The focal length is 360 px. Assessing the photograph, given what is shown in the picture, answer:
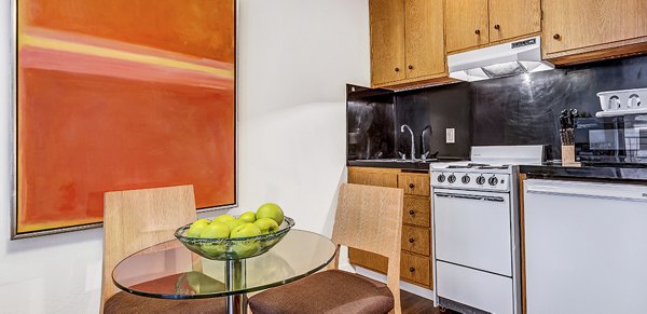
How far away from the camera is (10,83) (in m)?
1.48

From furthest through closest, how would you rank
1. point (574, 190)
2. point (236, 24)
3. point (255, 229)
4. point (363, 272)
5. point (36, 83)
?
point (363, 272) → point (236, 24) → point (574, 190) → point (36, 83) → point (255, 229)

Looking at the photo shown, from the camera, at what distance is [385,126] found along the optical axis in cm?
337

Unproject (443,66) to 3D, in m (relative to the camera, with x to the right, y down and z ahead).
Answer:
(0.91, -0.69, 2.73)

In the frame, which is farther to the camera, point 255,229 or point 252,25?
point 252,25

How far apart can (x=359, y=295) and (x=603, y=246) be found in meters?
1.28

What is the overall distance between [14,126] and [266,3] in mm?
1614

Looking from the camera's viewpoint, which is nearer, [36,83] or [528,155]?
[36,83]

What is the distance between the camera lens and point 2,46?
1.48m

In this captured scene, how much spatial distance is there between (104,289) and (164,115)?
2.92 ft

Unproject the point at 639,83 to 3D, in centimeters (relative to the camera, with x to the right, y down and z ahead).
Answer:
(193, -45, 220)

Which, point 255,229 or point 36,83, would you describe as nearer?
point 255,229

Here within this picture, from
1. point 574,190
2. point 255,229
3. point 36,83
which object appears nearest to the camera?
point 255,229

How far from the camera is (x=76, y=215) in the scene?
1.64 m

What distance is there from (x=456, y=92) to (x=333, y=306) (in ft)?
7.48

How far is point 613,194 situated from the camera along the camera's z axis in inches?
68.3

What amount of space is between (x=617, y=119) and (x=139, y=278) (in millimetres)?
2452

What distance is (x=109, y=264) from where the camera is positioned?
1.50 meters

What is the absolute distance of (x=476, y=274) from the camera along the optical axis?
7.29 ft

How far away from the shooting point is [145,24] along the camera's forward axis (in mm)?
1856

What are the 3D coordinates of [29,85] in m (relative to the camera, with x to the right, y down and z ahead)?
(-1.24, -0.30, 1.52)

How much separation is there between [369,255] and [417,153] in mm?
1048

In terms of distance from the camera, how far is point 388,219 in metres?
1.62
